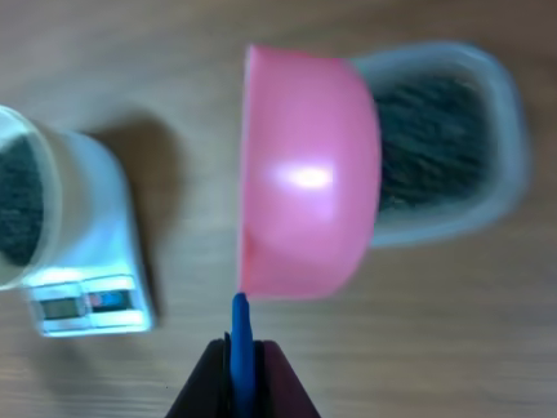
Q1. Say the depth of the pink scoop seen at (x=308, y=169). Reply in plain English.
A1. Somewhere near 3.8 inches.

Q2. farther from camera: pixel (x=25, y=396) or pixel (x=39, y=182)? Reply in plain English.
A2. Pixel (x=25, y=396) is further.

Q3. What depth does the camera see pixel (x=538, y=196) at? Reply in plain English.
A3. 12.5 inches from the camera.

Q4. Is pixel (x=138, y=276) or pixel (x=442, y=275) the nearer one? Reply in plain English.
A4. I'd say pixel (x=442, y=275).

